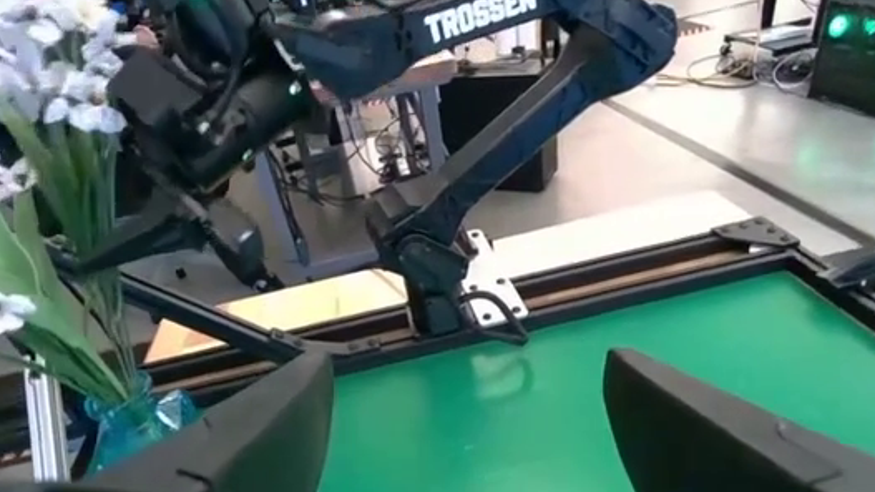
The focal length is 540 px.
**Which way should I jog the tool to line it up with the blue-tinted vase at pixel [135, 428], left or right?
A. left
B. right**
A. left

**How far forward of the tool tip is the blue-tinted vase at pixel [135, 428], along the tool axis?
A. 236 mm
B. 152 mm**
A. 236 mm

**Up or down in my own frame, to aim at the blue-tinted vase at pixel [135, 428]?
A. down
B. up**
A. down

